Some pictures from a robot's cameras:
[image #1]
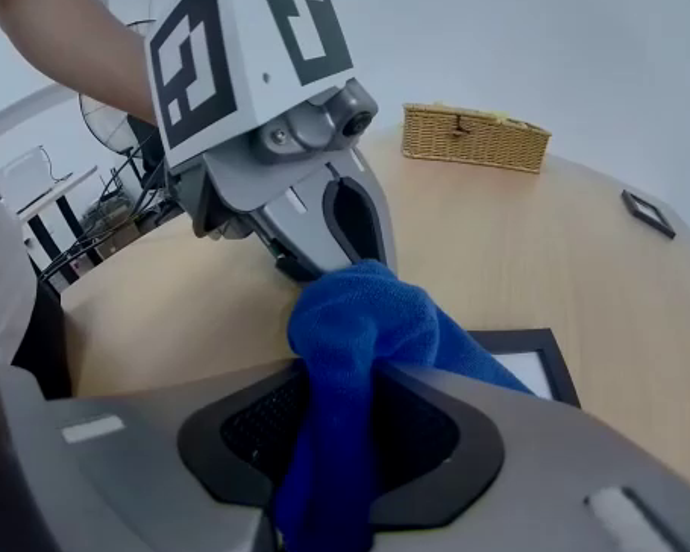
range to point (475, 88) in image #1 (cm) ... 53
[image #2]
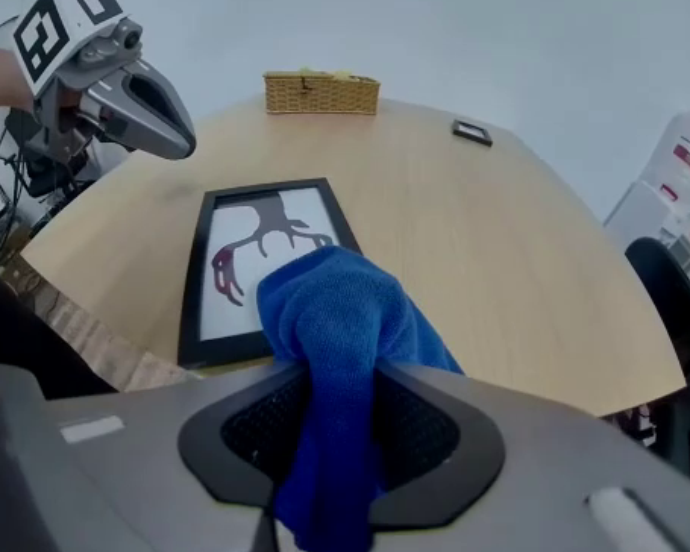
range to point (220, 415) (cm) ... 6
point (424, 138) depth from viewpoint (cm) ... 46
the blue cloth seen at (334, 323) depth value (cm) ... 10
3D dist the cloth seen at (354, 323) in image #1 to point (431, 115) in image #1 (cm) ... 43
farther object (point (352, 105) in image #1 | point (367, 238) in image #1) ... point (367, 238) in image #1
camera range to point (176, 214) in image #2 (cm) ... 23
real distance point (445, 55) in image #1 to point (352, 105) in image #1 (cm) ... 83
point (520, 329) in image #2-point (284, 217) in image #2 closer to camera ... point (520, 329) in image #2
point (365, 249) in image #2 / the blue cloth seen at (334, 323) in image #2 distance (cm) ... 13
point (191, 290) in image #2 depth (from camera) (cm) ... 17
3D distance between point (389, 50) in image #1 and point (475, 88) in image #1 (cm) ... 34
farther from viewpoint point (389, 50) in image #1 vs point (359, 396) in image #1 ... point (389, 50) in image #1
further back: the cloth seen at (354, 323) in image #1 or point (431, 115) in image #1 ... point (431, 115) in image #1
